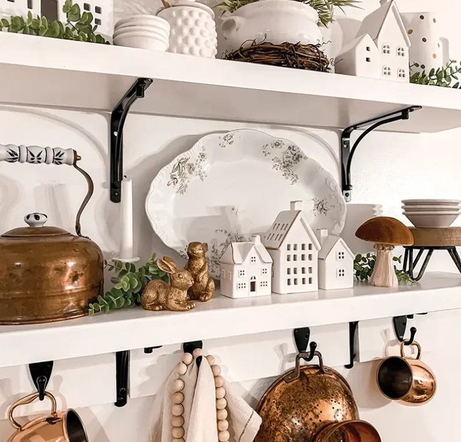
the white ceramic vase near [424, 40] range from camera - 1.314 m.
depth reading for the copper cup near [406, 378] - 1.365 m.
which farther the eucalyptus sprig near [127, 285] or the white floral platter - The white floral platter.
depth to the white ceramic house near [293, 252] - 1.180 m.
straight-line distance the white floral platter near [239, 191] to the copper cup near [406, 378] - 0.467 m.
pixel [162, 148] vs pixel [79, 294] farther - Pixel [162, 148].
